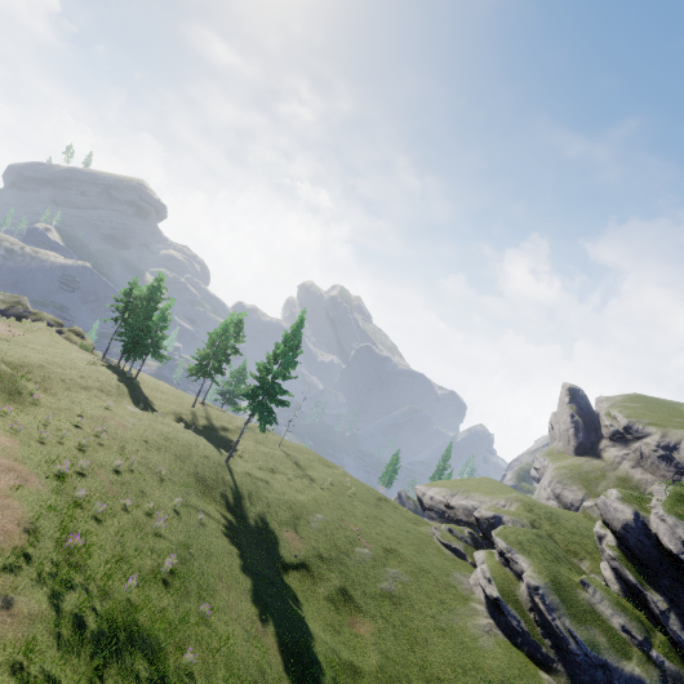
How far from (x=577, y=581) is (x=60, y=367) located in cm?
4679

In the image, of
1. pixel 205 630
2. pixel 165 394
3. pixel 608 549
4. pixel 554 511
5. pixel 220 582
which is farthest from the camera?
pixel 165 394

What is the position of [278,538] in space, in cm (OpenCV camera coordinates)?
(-494, 1470, 3159)

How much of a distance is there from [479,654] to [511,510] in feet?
72.1

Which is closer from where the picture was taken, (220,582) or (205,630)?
(205,630)

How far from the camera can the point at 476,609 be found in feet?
113

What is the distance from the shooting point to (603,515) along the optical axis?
123 feet

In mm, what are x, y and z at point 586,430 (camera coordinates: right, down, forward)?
(38218, 13810, 69043)

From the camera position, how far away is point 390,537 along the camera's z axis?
40.5 meters

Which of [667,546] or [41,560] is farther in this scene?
[667,546]

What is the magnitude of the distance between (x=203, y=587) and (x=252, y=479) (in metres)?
16.4

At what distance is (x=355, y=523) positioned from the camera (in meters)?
40.3

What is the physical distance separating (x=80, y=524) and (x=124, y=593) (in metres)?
4.00

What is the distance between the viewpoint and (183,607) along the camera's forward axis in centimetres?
1915

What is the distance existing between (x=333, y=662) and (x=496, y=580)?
662 inches

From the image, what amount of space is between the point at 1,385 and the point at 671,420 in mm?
79420

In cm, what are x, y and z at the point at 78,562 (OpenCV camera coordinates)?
(-1008, 834, 1553)

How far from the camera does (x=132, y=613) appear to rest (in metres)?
15.8

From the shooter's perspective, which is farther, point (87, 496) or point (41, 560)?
point (87, 496)

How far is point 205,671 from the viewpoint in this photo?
55.8ft

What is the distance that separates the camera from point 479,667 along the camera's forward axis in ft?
93.8

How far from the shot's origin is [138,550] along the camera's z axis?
20057 millimetres

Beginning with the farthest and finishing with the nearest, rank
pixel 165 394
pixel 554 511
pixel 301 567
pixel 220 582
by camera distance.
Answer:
pixel 165 394, pixel 554 511, pixel 301 567, pixel 220 582
